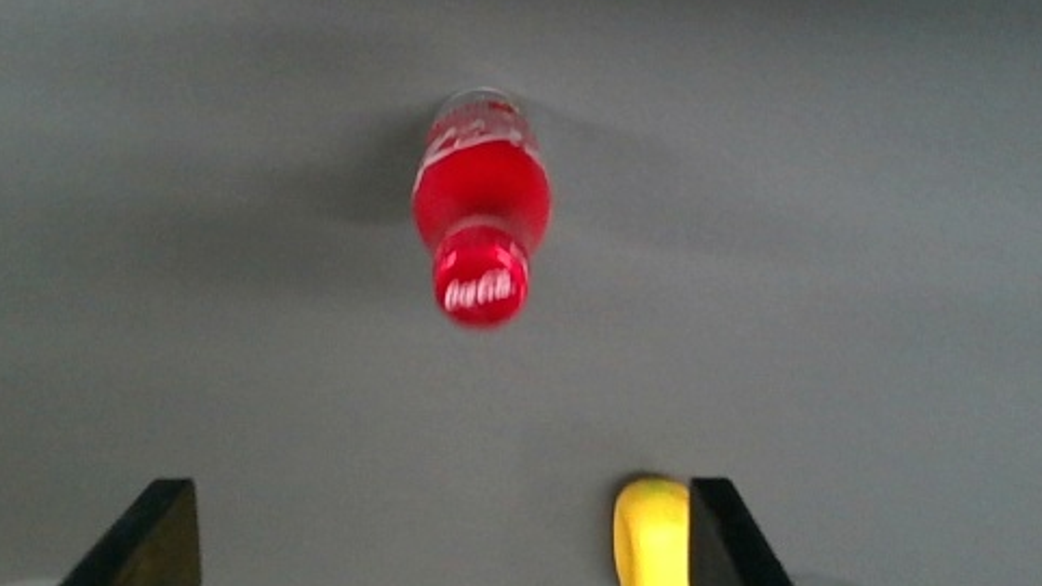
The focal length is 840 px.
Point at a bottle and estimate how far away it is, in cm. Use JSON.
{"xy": [483, 195], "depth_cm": 27.3}
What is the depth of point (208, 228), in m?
0.42
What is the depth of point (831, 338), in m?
0.45
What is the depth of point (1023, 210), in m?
0.42
